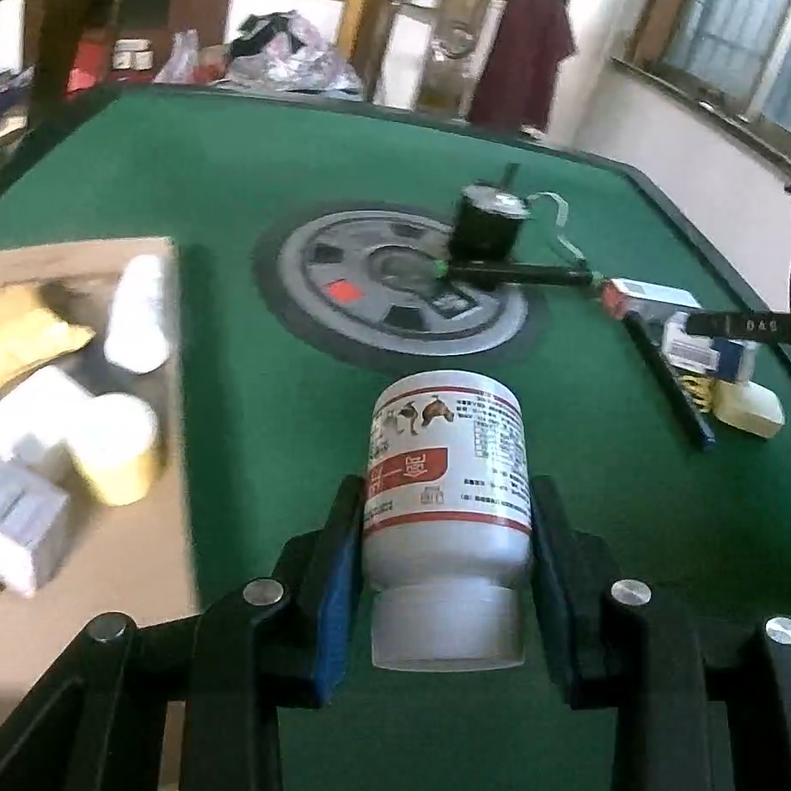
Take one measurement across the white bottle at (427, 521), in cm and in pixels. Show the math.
Physical size ≈ 3.4 cm
Endpoints: (363, 520), (531, 523)
Apparent size = √((531 − 363)² + (523 − 520)²) = 168 px
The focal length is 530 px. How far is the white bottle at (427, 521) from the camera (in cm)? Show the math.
Depth = focal length × physical size ÷ apparent size = 530 × 3.4 ÷ 168 = 10.7 cm
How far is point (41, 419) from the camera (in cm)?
18.6
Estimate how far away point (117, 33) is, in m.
0.80
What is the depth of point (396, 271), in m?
0.39
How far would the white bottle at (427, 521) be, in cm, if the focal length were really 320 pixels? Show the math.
Depth = focal length × physical size ÷ apparent size = 320 × 3.4 ÷ 168 = 6.5 cm
